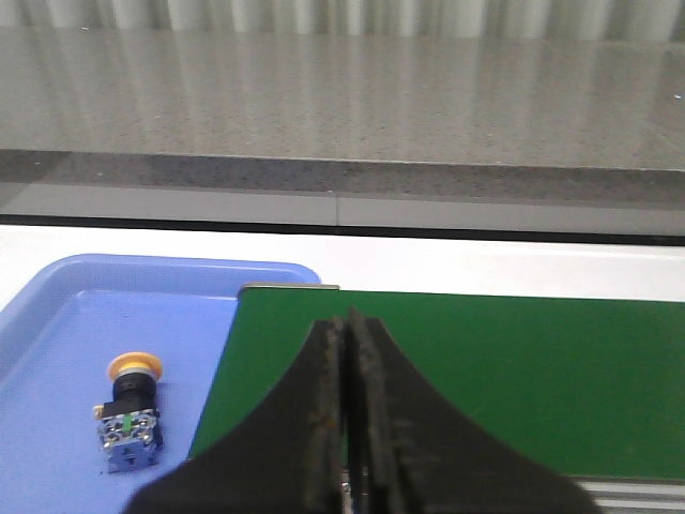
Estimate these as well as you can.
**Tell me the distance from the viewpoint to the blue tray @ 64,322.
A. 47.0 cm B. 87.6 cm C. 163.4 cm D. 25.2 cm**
A.

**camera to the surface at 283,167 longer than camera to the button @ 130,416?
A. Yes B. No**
A.

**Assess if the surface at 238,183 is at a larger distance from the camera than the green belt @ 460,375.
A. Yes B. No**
A.

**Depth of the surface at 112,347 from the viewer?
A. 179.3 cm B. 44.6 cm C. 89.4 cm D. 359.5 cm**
B.

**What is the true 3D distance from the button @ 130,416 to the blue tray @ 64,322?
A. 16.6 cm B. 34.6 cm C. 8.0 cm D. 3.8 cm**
A.

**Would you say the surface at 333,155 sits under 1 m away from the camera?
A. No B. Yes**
B.

